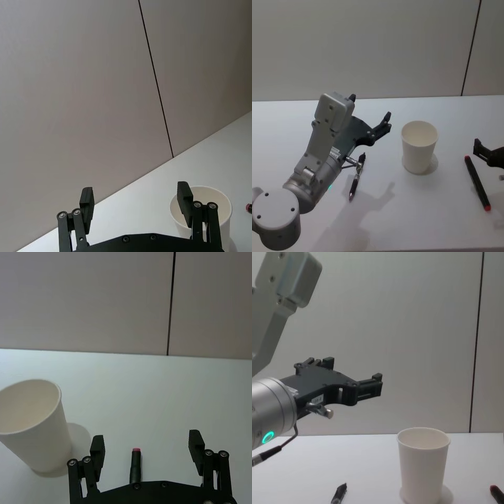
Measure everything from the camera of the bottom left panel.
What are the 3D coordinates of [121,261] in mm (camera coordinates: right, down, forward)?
(-8, -217, 382)

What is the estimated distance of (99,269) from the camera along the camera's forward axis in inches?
15.77

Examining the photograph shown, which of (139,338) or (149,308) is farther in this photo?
(139,338)

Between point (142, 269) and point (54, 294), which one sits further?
point (54, 294)

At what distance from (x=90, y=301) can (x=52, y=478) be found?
34.0 centimetres

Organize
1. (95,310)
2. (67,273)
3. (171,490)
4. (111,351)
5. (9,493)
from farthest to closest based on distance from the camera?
(111,351), (95,310), (67,273), (9,493), (171,490)

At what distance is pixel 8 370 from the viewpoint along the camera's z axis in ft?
1.632

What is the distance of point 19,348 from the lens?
22.30 inches

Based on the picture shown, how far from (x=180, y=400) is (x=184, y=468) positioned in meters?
0.136

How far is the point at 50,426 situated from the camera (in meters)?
0.243

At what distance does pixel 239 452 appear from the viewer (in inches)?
12.10

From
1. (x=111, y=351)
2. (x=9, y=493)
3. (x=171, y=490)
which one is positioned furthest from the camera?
(x=111, y=351)

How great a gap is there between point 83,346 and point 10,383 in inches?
7.10

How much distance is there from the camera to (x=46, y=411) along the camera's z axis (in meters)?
0.301

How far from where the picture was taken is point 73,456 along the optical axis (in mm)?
325

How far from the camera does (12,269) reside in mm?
432

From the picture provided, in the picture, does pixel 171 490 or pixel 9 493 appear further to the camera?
pixel 9 493

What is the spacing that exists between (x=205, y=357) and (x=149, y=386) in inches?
6.60

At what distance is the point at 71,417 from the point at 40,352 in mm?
243

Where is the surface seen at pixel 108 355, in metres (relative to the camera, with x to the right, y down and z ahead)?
(-0.043, -0.057, 0.519)

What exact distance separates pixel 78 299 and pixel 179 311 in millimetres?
215

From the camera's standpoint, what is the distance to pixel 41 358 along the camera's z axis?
52.5 cm

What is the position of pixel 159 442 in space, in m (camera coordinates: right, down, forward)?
(0.054, 0.105, 0.332)
